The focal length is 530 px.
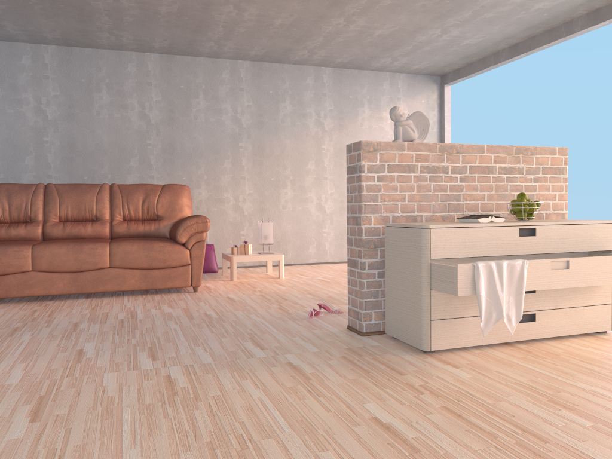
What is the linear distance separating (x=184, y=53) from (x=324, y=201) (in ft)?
7.83

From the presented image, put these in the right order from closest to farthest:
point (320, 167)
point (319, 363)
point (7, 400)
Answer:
point (7, 400) < point (319, 363) < point (320, 167)

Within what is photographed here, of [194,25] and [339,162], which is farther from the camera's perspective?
[339,162]

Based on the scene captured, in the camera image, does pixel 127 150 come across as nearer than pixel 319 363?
No

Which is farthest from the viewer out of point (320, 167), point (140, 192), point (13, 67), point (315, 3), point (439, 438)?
point (320, 167)

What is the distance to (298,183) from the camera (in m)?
6.57

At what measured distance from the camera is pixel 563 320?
108 inches

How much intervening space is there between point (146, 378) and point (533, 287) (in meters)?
1.75

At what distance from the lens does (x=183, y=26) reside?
511 centimetres

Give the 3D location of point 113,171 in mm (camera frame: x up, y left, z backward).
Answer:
(645, 2133, -5864)

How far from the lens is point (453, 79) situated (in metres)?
6.90

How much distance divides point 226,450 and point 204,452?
63 millimetres

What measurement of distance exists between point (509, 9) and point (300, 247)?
343 centimetres

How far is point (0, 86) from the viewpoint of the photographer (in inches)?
216

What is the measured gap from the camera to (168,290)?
4.65m

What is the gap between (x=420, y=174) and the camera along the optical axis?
2961mm

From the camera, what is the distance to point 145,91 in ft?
19.5

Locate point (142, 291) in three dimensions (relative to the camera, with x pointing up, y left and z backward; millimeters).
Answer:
(-537, 1419, -4600)

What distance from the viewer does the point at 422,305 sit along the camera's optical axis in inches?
98.2

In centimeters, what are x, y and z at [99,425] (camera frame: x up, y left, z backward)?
(-64, 67, -172)

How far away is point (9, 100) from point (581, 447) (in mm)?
5903

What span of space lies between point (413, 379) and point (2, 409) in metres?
1.53

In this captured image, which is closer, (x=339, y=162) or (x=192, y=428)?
(x=192, y=428)
